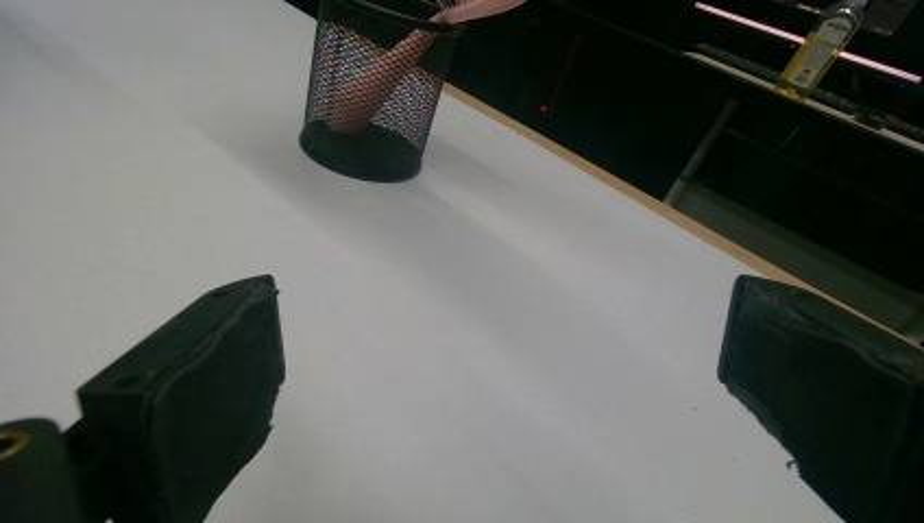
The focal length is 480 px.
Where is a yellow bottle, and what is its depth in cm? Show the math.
Location: (837, 22)
Edge pixels: (807, 35), (835, 56)
Size in the image = √((835 − 807)² + (56 − 35)²) = 35 px
Real size ≈ 7.3 cm
Distance from the camera = focal length × real size / size in the image = 480 × 7.3 / 35 = 100.1 cm
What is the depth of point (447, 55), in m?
0.28
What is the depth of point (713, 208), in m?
1.56
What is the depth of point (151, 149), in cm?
25.4
